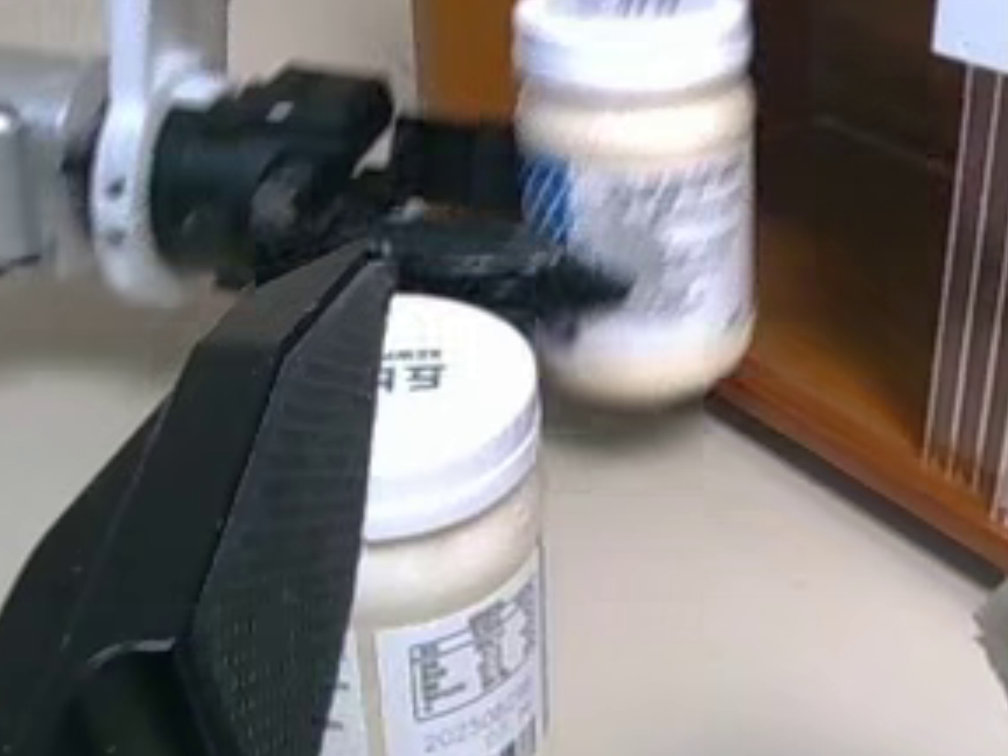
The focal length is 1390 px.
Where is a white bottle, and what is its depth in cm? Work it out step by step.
Pixel: (638, 113)
Edges: (526, 187), (754, 187)
Apparent span = 754 - 526 = 228 px
Physical span ≈ 5.5 cm
Distance from the camera = focal length · physical span / apparent span = 1390 · 5.5 / 228 = 33.5 cm
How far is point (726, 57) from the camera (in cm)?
31.7
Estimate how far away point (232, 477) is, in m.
0.076
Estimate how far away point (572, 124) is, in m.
0.317
